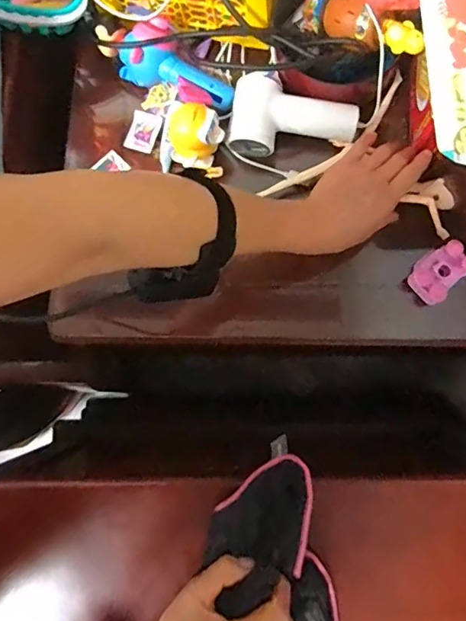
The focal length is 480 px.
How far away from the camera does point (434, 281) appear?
520 mm

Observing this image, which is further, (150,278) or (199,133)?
(199,133)

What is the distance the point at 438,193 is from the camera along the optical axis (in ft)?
1.676

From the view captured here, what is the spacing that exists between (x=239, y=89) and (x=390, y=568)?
21.10 inches

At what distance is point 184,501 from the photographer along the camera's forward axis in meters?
0.533

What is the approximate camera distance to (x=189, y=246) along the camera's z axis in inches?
13.88

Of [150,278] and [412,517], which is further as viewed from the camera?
[412,517]

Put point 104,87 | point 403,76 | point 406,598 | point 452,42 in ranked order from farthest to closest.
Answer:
point 104,87
point 403,76
point 406,598
point 452,42

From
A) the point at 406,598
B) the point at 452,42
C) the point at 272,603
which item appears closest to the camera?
the point at 452,42

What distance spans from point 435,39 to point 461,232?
0.760 feet

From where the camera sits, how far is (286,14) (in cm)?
56.4

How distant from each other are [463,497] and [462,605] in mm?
95

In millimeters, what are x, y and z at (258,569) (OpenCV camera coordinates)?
(26, 230, 473)

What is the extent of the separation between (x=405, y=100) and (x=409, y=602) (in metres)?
0.553

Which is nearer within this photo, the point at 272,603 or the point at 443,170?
the point at 272,603

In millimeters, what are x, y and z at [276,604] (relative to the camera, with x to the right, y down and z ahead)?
(40, 247, 450)

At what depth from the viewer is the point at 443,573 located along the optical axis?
0.497 meters

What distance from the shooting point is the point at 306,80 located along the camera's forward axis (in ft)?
1.827

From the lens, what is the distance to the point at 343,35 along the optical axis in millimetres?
502

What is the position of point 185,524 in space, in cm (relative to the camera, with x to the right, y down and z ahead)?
(-4.4, 21.0, 52.7)

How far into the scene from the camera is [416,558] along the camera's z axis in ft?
1.649

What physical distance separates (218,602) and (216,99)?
51.1 centimetres

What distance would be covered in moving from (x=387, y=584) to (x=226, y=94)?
21.81 inches
